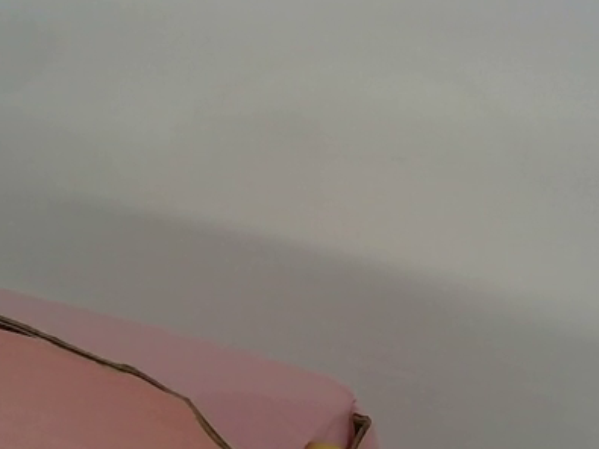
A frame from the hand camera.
Camera-to-point (126, 169) range? In cm, please. A rough figure will do. -> 29 centimeters
How far is point (348, 59) from where the picture was taken? In cm, please. A rough figure will do. -> 31 centimeters
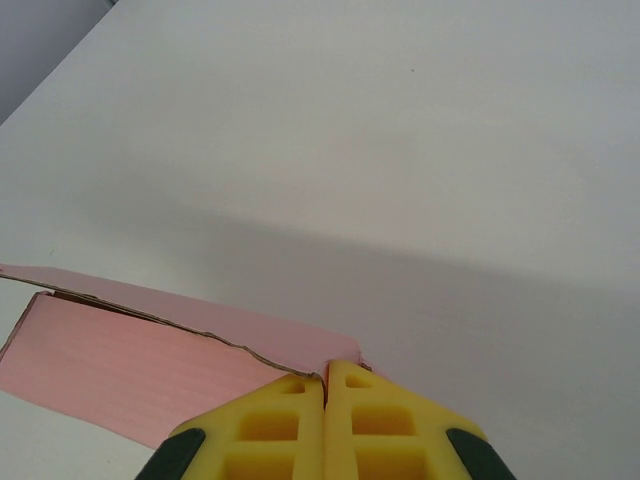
Camera-to-point (92, 95) range? In cm, please. A rough figure will do. -> 49 centimeters
How far is point (330, 42) from where the picture was taken? In cm, please. A rough figure will do. -> 38 centimeters
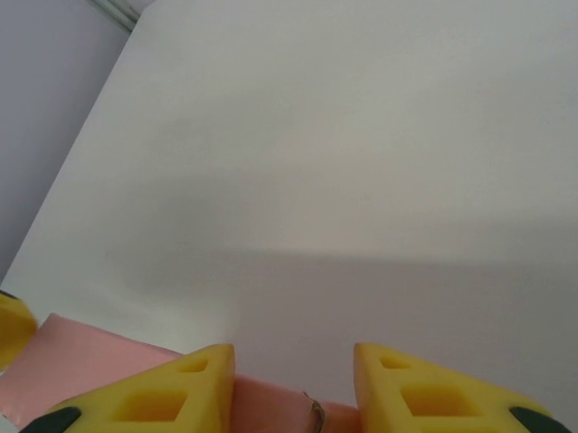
Camera-to-point (419, 208) range? In cm, please. A rough figure will do. -> 20 centimeters
How far is point (188, 385) from where the picture was taken? In cm, please. A rough figure will do. -> 7 centimeters
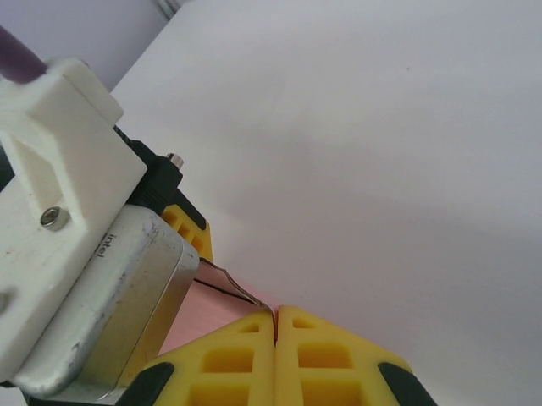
Camera-to-point (273, 27) range? In cm, please. A rough figure will do. -> 46 centimeters
How far is point (267, 288) from where the picture was taken? In cm, please. A rough figure will do. -> 25 centimeters
